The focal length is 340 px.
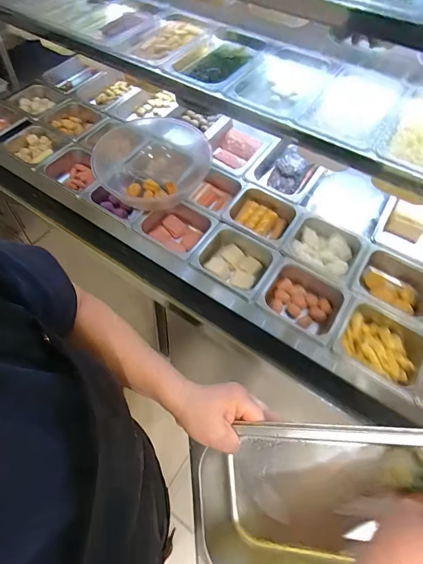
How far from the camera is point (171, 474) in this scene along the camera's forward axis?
133.5 centimetres

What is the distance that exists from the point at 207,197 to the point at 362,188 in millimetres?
541

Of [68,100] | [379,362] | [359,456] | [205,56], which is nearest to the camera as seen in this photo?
[359,456]

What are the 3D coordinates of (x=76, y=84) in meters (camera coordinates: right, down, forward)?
(-0.549, -0.807, 1.271)

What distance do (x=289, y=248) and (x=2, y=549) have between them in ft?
2.539

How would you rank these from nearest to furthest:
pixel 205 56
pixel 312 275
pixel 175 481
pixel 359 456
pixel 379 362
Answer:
pixel 359 456 < pixel 379 362 < pixel 312 275 < pixel 205 56 < pixel 175 481

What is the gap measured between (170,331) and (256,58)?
30.36 inches

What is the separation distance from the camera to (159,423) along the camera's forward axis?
140.0 cm

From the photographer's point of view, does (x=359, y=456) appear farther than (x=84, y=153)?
No

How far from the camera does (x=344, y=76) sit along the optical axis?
902 millimetres

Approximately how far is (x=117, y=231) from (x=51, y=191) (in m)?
0.237

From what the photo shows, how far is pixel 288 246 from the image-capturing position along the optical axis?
33.78 inches

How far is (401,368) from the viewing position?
767 mm

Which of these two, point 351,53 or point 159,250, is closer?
point 159,250

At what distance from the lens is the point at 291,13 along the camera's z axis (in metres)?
0.611

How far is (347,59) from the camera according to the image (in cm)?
90.1

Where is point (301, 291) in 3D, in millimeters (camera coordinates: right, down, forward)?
(216, 18, 852)

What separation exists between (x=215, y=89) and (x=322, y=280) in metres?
0.528

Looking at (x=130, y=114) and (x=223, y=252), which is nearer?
(x=223, y=252)

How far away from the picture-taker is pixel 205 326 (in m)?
0.774

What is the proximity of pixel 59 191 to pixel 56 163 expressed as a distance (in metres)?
0.195

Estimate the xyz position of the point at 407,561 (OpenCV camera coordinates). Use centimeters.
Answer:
(15.6, 22.4, 30.7)

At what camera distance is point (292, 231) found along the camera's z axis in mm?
871
